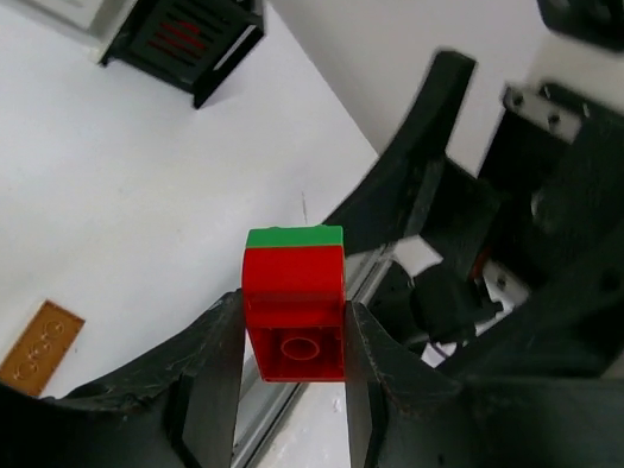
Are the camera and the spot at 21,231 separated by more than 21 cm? Yes.
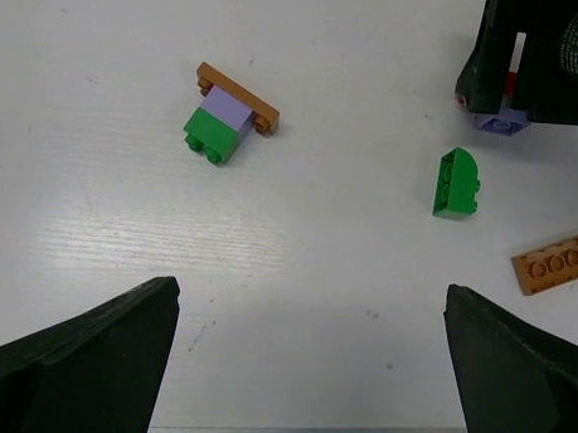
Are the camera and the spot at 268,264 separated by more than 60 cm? No.
